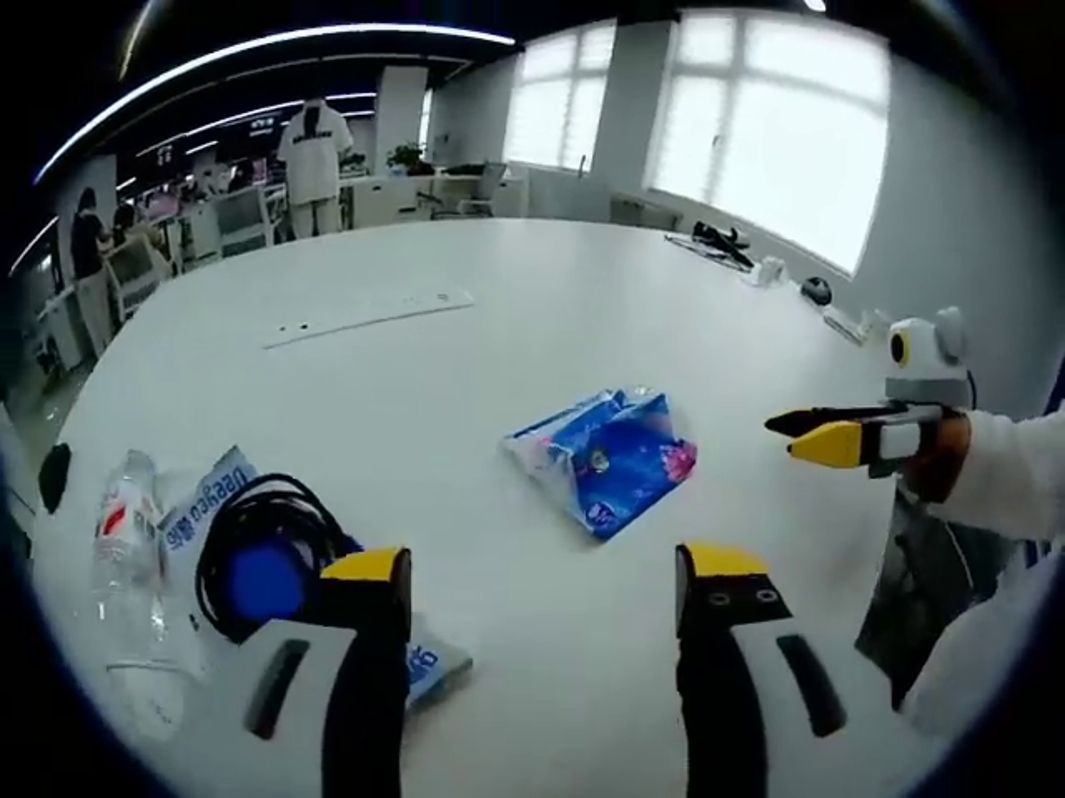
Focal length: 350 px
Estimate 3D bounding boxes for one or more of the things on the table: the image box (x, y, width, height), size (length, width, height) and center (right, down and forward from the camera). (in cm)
1. blue white tissue pack: [503, 387, 194, 153]; [13.0, 10.7, 3.6]; [6.0, 3.5, 26.3] cm

